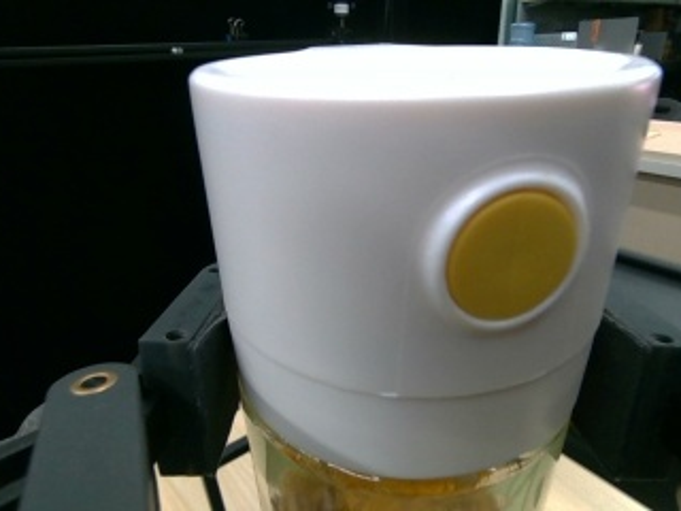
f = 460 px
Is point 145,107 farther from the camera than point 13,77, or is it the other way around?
point 145,107
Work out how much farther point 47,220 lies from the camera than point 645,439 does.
102.4 centimetres
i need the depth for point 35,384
118.8 centimetres
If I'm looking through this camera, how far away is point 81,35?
103.8 centimetres
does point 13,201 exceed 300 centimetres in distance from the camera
no
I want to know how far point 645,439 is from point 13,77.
123.7 centimetres
